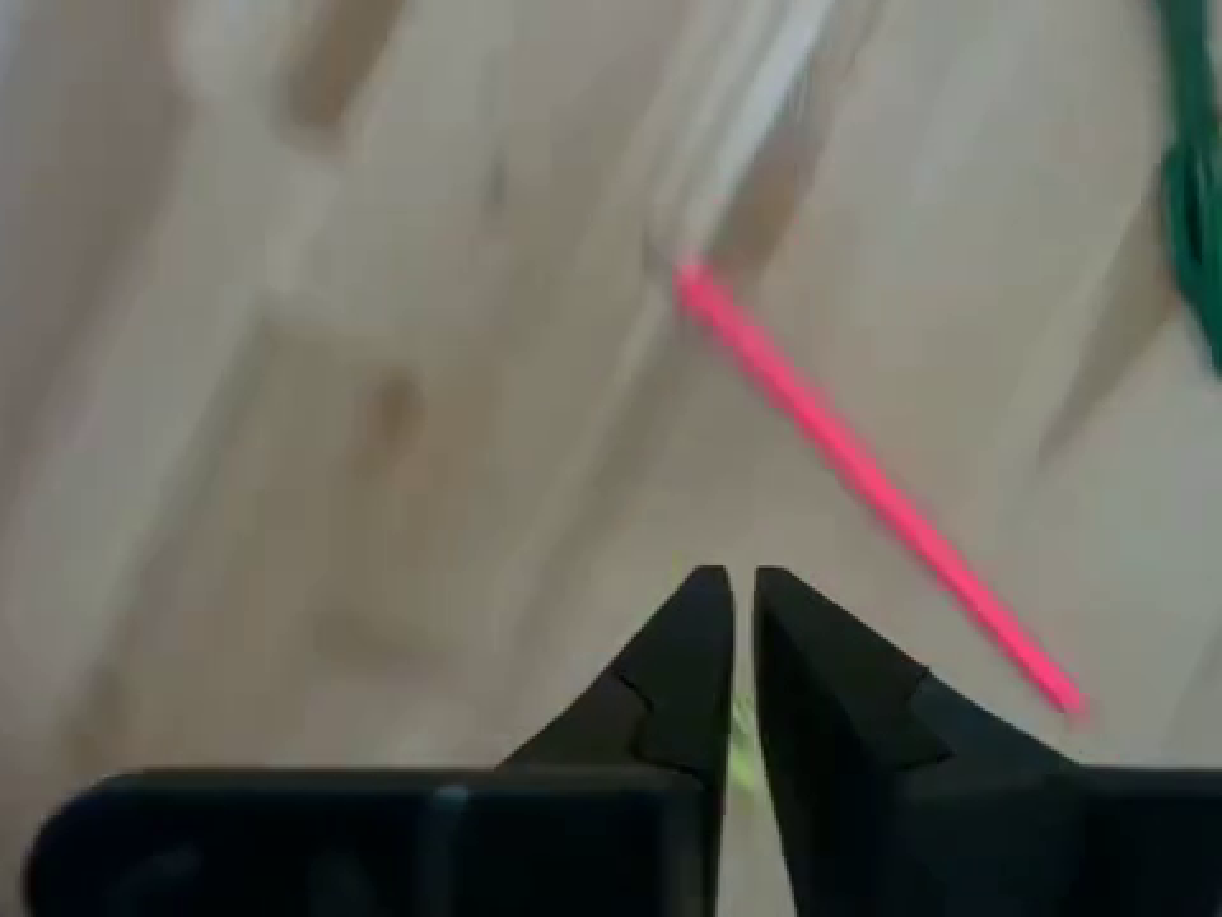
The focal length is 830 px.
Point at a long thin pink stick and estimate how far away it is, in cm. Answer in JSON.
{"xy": [879, 490], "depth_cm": 21.4}
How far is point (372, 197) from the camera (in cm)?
19.5
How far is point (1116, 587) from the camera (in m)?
0.22
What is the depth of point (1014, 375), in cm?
21.3
